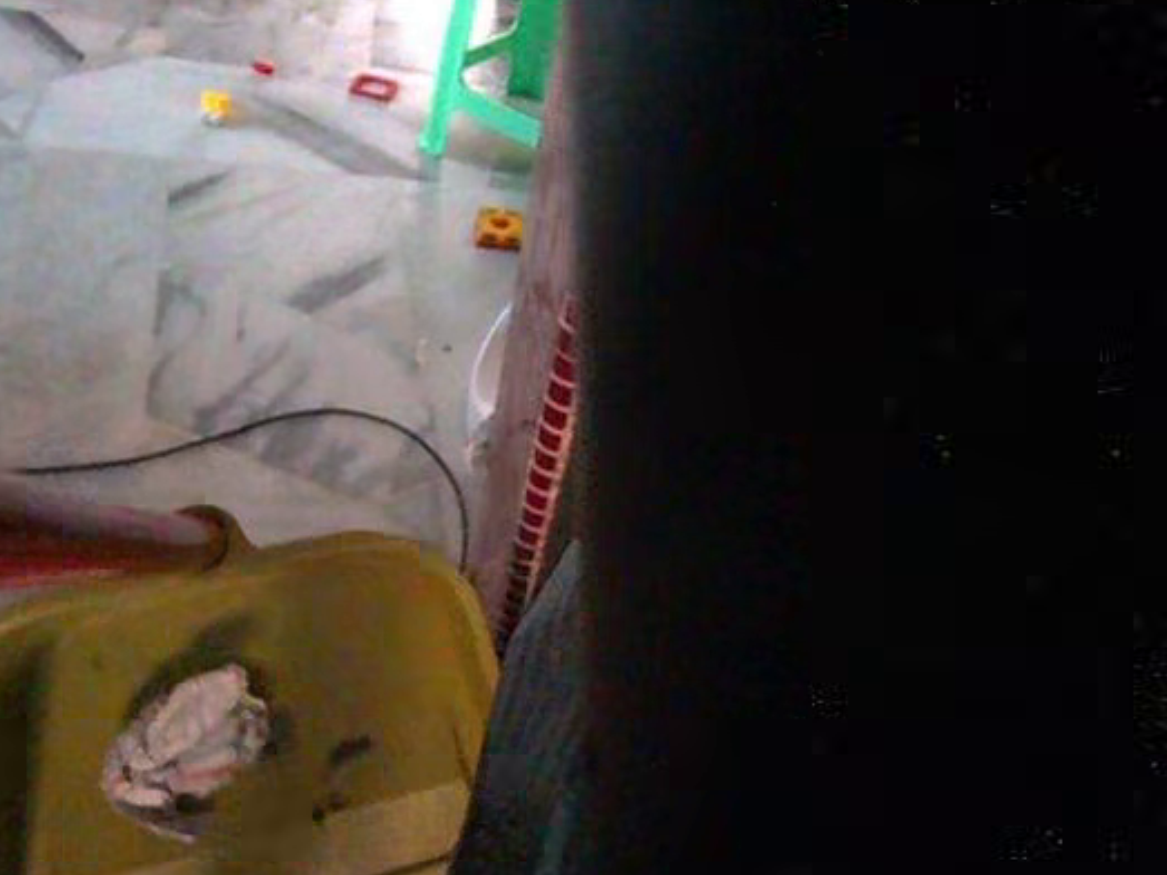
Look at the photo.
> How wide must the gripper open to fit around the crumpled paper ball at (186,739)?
2.9 inches
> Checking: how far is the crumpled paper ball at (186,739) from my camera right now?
22.8 inches
